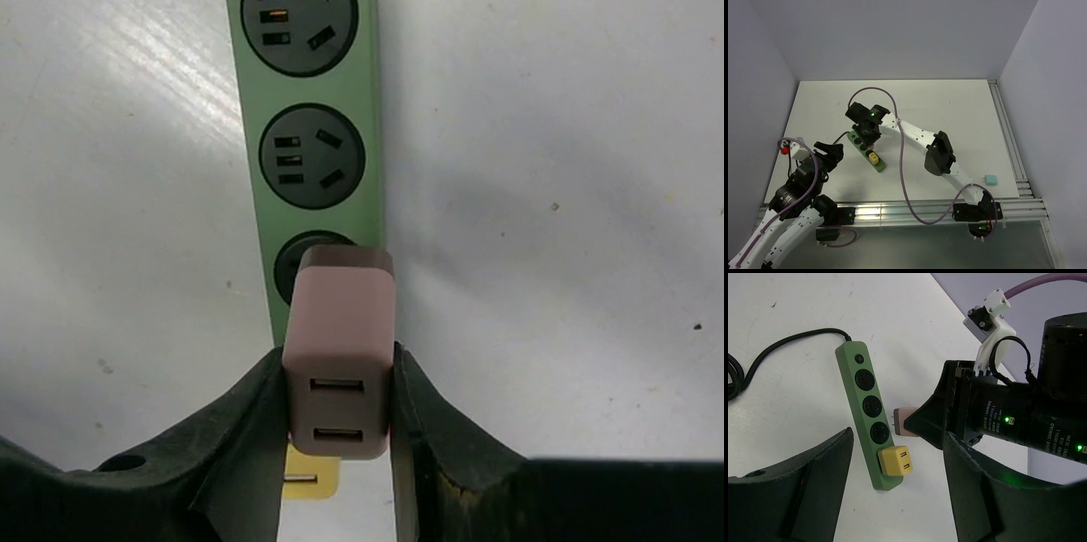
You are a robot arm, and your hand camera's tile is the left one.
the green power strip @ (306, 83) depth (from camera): 17.9cm
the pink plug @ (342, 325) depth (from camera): 13.0cm
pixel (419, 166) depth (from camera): 21.7cm
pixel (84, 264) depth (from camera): 24.7cm
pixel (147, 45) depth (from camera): 20.6cm
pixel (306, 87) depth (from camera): 18.0cm
